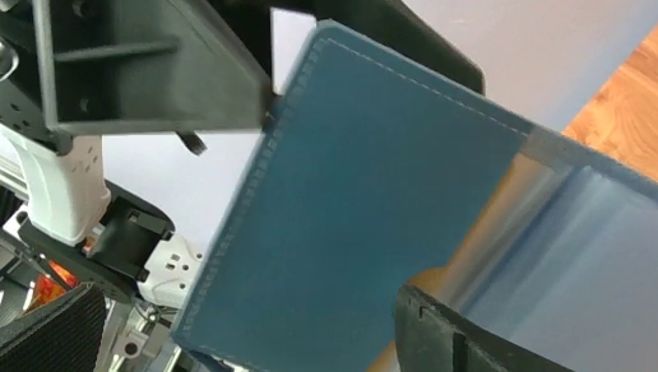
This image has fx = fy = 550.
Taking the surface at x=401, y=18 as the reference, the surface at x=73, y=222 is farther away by 9.1 in.
